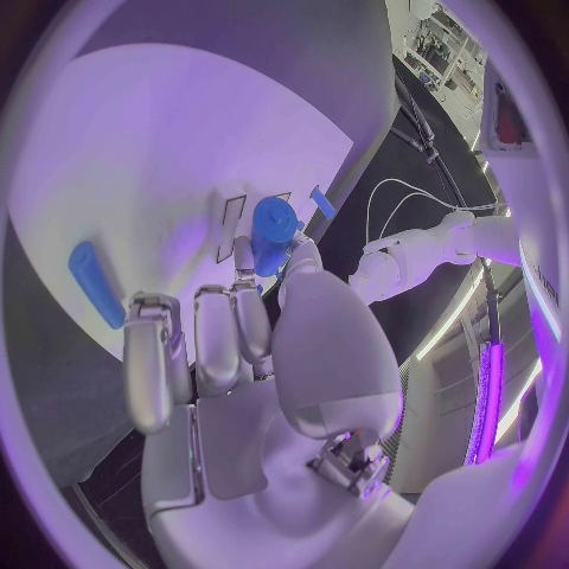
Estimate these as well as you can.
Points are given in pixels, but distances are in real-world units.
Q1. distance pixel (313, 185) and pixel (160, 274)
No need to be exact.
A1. Straight line: 21 cm.

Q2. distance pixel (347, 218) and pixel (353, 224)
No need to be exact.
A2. Straight line: 4 cm.

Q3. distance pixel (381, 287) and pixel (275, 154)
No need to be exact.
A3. Straight line: 29 cm.

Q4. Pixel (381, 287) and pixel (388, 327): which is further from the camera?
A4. The farther one is pixel (388, 327).

